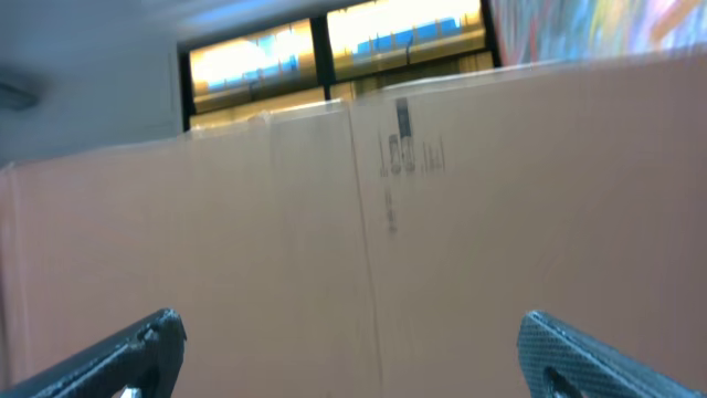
In this picture, how far from the camera is the point at (55, 380)? Tell me briefly. About 0.058 meters from the camera.
depth of the point at (146, 217)
Answer in a sentence. It's roughly 0.697 meters from the lens.
Tell me the distance between the camera and the point at (343, 310). Answer in a sentence. The depth is 0.629 meters.
